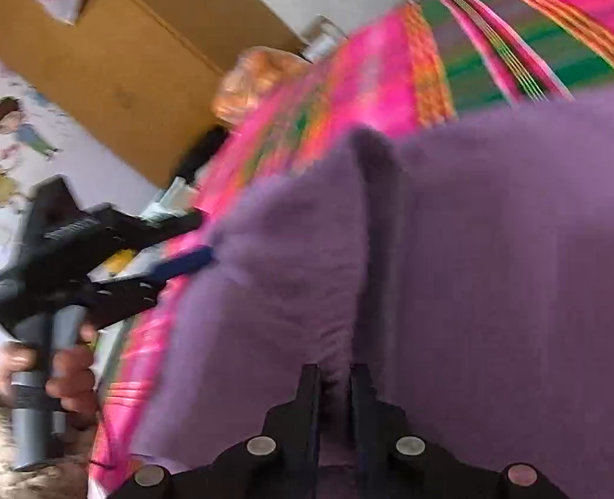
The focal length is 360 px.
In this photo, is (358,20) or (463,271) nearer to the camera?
(463,271)

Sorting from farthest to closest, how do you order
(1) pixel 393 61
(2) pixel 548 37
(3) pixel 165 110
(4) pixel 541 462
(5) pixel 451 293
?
(3) pixel 165 110 → (1) pixel 393 61 → (2) pixel 548 37 → (5) pixel 451 293 → (4) pixel 541 462

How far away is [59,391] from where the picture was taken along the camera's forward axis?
18.9cm

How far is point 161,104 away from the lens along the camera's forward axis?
125.9 cm

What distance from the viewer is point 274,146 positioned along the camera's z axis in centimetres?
46.3

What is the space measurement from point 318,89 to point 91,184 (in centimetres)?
145.0

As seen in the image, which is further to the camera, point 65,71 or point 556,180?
point 65,71

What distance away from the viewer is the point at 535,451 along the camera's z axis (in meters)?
0.082

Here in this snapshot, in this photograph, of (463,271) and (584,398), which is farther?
(463,271)

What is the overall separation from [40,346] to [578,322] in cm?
30.5

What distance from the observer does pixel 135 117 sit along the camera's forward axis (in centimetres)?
134.9

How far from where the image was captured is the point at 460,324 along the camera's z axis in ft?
0.400

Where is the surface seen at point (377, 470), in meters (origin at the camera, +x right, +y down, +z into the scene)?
(0.015, 0.048, 0.068)

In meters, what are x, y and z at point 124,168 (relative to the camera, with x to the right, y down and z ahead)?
(-0.913, -0.419, 1.628)

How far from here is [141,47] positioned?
41.21 inches

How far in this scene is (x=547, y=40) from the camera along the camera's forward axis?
0.219 metres

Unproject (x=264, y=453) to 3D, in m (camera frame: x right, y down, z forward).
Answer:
(-0.010, 0.045, 0.072)

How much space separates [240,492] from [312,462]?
0.020 metres

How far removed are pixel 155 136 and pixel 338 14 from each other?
0.938m

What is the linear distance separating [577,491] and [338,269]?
12.5 cm

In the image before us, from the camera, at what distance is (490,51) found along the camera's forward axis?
267 mm

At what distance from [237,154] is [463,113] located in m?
0.418

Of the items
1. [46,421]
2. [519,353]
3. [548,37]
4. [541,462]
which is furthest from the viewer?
[548,37]
